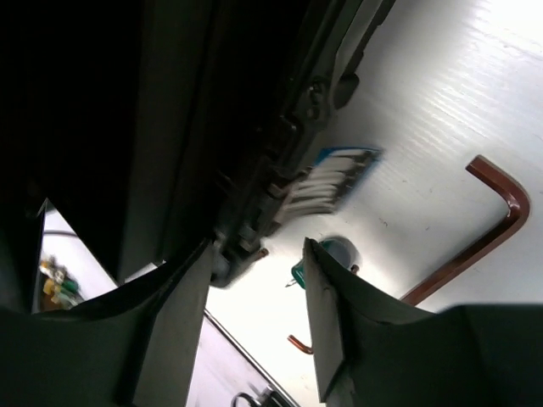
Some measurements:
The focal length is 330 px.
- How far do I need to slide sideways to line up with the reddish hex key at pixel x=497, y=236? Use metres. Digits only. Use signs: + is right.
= 0.145
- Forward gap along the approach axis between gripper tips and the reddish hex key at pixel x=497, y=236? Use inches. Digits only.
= 1.3
